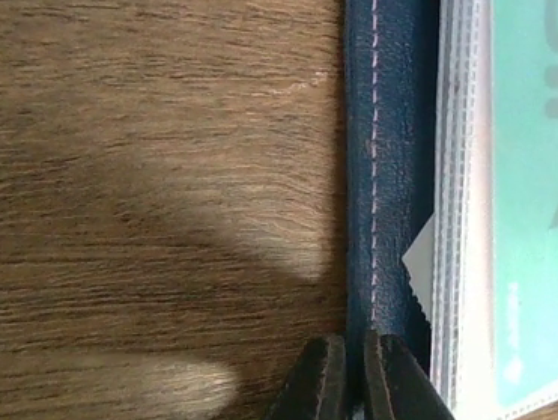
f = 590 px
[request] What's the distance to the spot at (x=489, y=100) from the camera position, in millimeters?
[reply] Approx. 89 mm.
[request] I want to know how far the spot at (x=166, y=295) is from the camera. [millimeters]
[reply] Approx. 87 mm.
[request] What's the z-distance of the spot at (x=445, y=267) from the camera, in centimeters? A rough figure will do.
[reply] Approx. 9 cm.
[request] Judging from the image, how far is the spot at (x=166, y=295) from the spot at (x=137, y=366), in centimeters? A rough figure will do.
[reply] Approx. 1 cm.
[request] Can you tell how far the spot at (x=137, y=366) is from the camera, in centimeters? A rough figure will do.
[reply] Approx. 9 cm.
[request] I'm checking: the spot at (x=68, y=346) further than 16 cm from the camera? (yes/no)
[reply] No.
